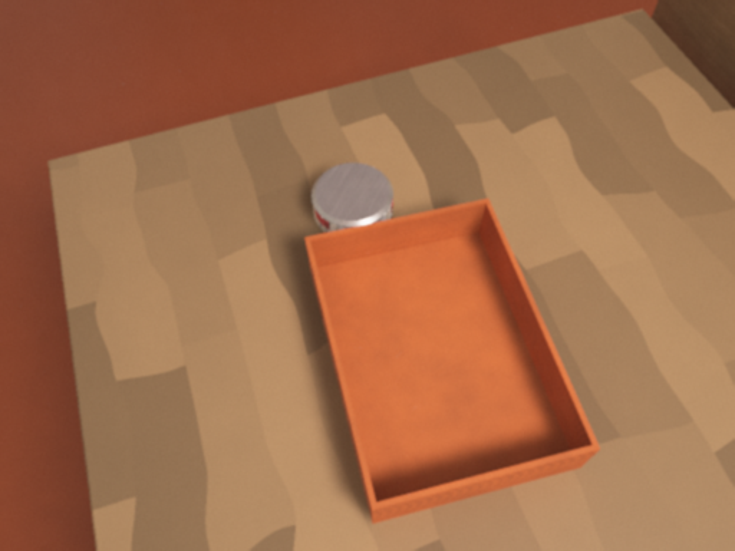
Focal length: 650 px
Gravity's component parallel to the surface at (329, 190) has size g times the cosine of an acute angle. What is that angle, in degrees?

90°

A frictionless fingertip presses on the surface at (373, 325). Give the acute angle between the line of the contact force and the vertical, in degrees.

0°

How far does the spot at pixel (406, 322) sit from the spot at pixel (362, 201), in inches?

5.3 in

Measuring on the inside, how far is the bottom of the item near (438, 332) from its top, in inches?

2.0 in

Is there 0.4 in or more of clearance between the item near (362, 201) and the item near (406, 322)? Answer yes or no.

yes

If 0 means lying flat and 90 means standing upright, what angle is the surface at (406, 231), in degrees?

90°

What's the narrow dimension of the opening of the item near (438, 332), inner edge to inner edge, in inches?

6.9 in

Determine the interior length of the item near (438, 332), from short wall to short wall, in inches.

9.8 in

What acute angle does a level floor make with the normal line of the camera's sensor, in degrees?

59°

